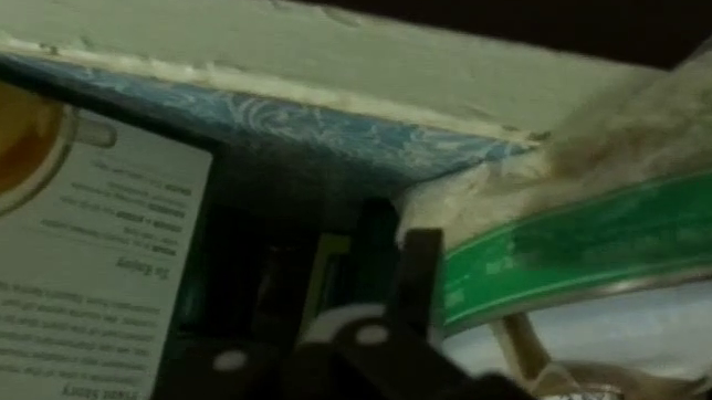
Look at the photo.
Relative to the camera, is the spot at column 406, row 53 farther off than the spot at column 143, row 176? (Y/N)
N.
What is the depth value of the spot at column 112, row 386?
21.1 cm.
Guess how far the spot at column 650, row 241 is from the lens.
14.5 cm.
